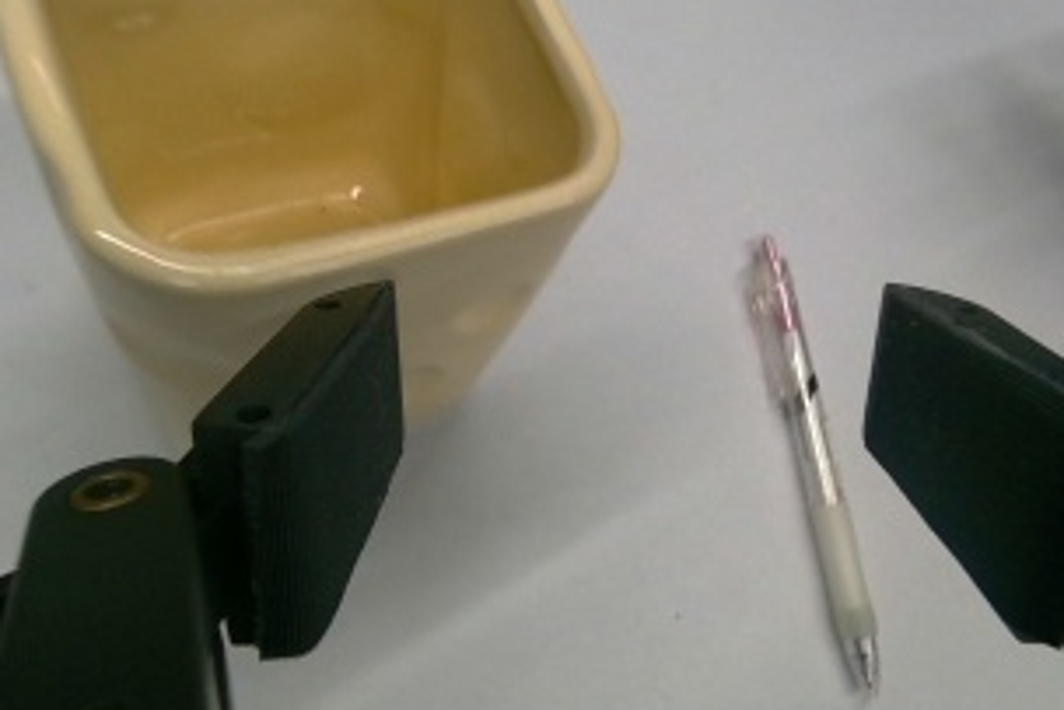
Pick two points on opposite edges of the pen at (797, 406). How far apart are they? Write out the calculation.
True size: about 15.2 cm
Edge pixels: (757, 241), (866, 690)
Size in the image = sqrt((866 - 757)^2 + (690 - 241)^2) = 462 px
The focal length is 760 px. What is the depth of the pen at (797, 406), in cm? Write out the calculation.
Depth = focal length * true size / size in the image = 760 * 15.2 / 462 = 25.0 cm
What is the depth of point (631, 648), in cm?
20.5
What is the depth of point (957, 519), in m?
0.09
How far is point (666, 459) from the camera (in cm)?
23.2
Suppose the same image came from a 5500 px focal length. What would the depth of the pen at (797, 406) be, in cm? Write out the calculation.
Depth = focal length * true size / size in the image = 5500 * 15.2 / 462 = 181.0 cm
